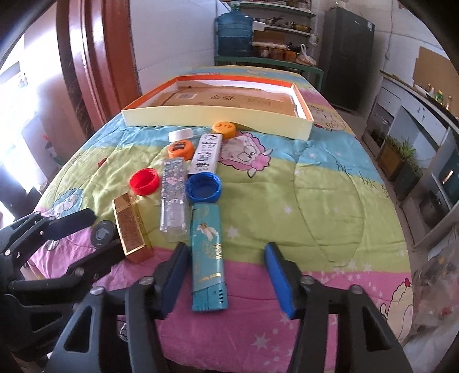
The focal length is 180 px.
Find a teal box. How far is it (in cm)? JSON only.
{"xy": [209, 286], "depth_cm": 10.1}
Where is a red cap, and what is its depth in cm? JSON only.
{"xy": [144, 182], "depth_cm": 16.6}
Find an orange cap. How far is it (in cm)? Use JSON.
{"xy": [227, 128], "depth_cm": 21.2}
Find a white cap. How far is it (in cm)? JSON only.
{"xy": [184, 134], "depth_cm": 19.7}
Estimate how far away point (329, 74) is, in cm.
147.6
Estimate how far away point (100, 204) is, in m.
0.152
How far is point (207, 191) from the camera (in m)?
0.155
